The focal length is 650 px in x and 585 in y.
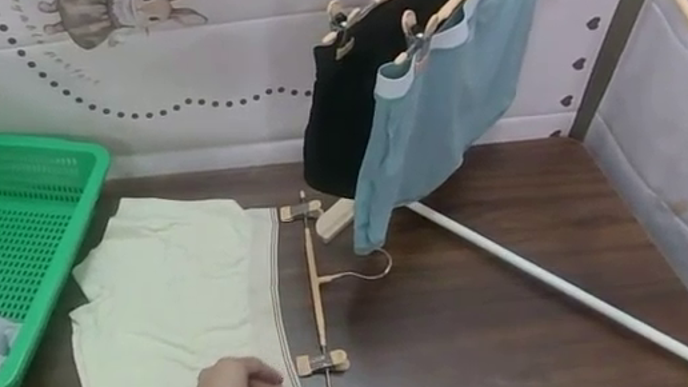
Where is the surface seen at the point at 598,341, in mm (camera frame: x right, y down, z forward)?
(258, 168, 721)

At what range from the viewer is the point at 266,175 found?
88.1cm

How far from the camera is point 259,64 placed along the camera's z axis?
2.504ft

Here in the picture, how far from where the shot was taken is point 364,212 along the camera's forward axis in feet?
1.949

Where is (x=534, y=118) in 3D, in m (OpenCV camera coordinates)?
(0.256, -0.115, 0.928)

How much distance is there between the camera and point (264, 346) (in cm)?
68.1

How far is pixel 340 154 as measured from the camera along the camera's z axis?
60.2 cm

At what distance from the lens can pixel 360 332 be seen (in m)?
0.719

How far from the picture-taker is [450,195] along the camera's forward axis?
885 millimetres

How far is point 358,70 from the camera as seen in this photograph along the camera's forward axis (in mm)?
567

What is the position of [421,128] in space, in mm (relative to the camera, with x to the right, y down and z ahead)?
(67, -64, 585)

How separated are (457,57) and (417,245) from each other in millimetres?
308

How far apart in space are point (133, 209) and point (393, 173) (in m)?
0.380

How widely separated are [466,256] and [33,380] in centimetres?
50.2

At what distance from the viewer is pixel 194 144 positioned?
84.0 centimetres
